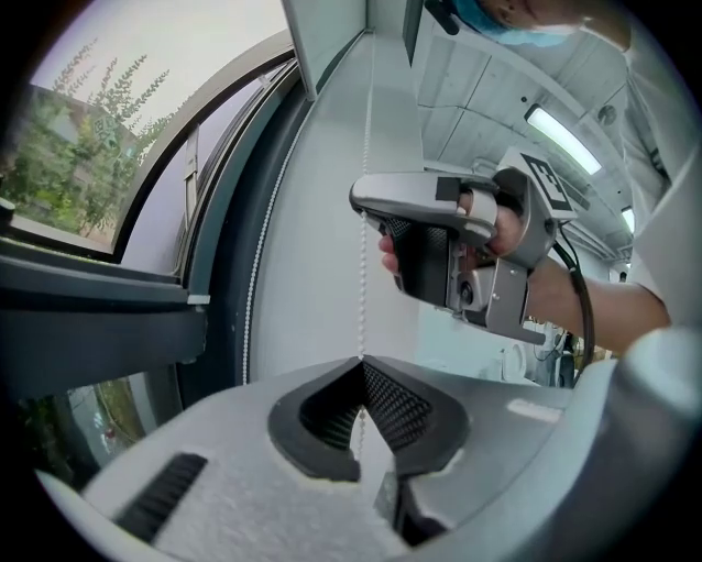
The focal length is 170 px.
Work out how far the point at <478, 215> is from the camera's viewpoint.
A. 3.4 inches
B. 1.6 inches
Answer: A
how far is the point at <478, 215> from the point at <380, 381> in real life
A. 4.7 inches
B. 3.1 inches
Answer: A
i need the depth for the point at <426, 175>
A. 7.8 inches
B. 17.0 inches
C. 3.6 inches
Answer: C
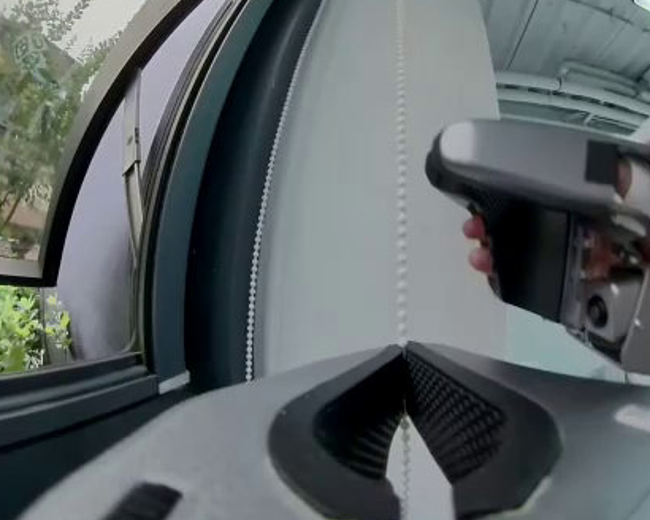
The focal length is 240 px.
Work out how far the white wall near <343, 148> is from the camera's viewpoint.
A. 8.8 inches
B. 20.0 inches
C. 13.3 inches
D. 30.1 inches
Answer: A
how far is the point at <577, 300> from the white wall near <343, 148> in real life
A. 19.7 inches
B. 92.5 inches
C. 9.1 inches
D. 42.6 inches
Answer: C
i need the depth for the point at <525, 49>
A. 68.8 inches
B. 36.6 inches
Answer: B
